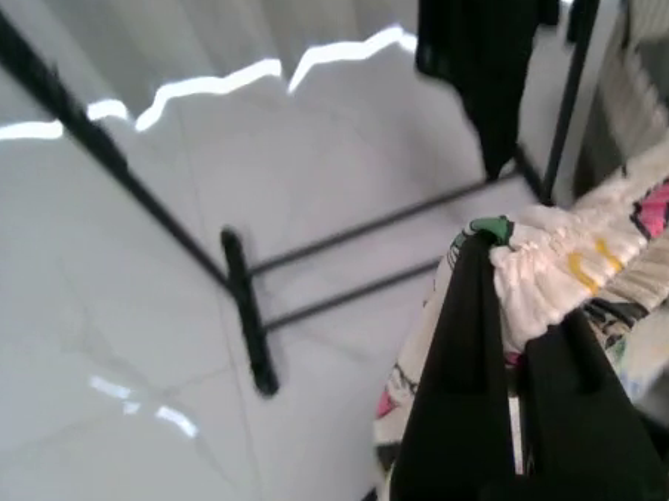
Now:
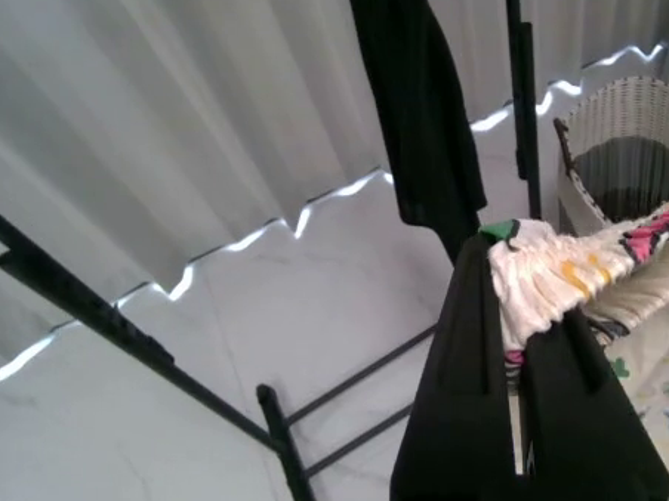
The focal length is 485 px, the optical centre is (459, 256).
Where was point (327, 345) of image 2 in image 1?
[307, 204]
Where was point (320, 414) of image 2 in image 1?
[288, 272]
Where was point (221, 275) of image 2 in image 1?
[197, 111]
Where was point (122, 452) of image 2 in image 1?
[65, 273]
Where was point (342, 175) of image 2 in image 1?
[354, 26]
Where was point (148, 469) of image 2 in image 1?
[94, 294]
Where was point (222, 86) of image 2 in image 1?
out of view
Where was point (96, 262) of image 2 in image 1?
[52, 57]
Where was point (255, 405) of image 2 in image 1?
[217, 245]
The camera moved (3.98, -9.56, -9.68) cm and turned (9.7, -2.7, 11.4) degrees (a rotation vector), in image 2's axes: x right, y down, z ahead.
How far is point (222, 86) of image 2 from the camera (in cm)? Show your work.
Same point in image 1: out of view, so can't triangulate
Depth ~ 122.7 cm
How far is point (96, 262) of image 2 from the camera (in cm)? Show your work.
Same point in image 1: (52, 57)
Lens distortion: too large to triangulate
Depth ~ 131.8 cm
